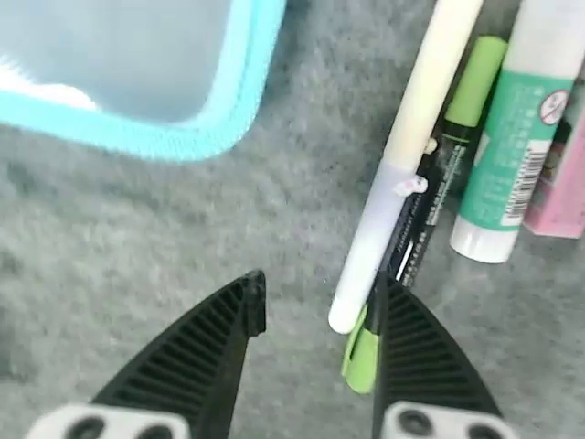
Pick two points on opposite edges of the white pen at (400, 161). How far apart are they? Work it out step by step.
Real span ≈ 1.2 cm
Edges: (383, 155), (416, 168)
Span in the image = √((416 - 383)² + (168 - 155)²) = 35 px
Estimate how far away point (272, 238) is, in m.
0.16
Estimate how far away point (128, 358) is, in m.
0.18
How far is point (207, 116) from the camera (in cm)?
12.0
